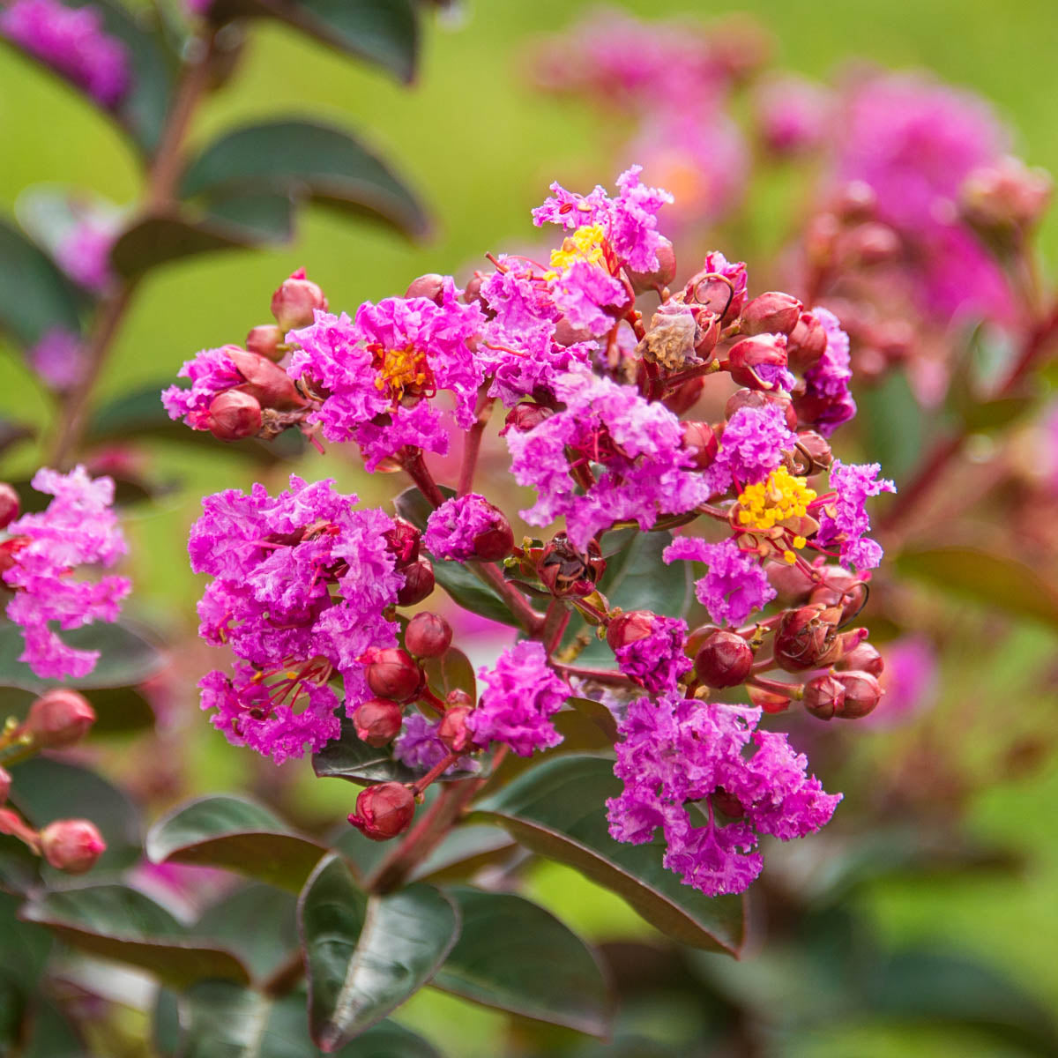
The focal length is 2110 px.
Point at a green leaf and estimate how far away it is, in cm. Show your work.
Location: (608, 862)
Edges: (515, 779), (740, 947)
Apparent size = √((740 − 515)² + (947 − 779)²) = 281 px
True size ≈ 4.0 cm
Depth = focal length × true size / apparent size = 2110 × 4.0 / 281 = 30.0 cm
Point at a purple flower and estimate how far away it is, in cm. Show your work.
Location: (718, 776)
Edges: (617, 746), (814, 830)
Apparent size = √((814 − 617)² + (830 − 746)²) = 214 px
True size ≈ 2.9 cm
Depth = focal length × true size / apparent size = 2110 × 2.9 / 214 = 28.6 cm
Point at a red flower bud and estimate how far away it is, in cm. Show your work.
Location: (58, 719)
Edges: (19, 733), (90, 705)
Apparent size = √((90 − 19)² + (733 − 705)²) = 76 px
True size ≈ 1.1 cm
Depth = focal length × true size / apparent size = 2110 × 1.1 / 76 = 30.5 cm
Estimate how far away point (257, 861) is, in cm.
32.3
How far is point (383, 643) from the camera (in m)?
0.288
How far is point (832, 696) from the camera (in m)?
0.296
